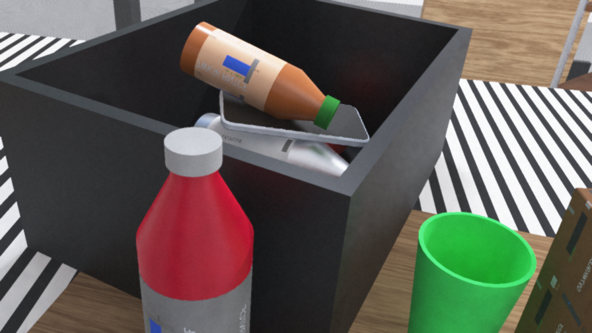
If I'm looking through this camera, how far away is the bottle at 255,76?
18.7 inches

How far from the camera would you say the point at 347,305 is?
15.9 inches

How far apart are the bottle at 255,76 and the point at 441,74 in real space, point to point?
6.8 inches

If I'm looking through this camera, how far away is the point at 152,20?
21.9 inches

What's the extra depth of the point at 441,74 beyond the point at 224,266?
8.2 inches

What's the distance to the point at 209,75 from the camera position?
19.2 inches

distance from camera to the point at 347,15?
26.2 inches

